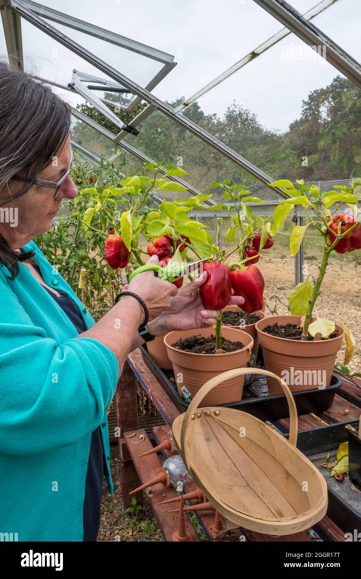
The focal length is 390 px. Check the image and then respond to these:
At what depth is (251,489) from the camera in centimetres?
77

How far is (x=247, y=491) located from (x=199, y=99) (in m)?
2.30

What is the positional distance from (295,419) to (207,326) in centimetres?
39

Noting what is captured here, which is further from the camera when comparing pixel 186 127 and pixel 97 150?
pixel 97 150

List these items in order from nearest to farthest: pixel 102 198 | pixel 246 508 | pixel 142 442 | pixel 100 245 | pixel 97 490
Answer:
pixel 246 508 → pixel 97 490 → pixel 102 198 → pixel 142 442 → pixel 100 245

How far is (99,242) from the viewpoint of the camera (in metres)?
2.19

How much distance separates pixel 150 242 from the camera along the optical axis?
144 centimetres

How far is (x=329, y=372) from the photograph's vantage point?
1.05 meters

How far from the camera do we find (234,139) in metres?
2.45

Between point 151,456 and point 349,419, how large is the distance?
2.46 feet

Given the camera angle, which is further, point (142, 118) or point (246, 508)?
point (142, 118)

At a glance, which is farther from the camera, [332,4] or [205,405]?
[332,4]

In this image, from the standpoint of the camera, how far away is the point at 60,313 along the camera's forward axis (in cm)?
78

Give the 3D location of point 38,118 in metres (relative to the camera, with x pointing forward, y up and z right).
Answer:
(0.65, 0.28, -0.24)

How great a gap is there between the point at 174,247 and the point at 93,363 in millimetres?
517

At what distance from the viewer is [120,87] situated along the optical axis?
2986 mm

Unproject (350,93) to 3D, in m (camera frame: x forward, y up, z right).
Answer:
(1.68, 0.84, 0.73)

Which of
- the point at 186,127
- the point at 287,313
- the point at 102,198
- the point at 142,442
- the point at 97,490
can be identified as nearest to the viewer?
the point at 97,490

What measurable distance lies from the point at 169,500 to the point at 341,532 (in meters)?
0.58

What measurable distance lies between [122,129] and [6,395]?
3078 millimetres

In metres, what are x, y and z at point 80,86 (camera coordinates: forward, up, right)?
(3.09, 1.60, -0.79)

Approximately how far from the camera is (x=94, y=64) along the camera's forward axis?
2615 mm

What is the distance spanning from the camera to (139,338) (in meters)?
1.01
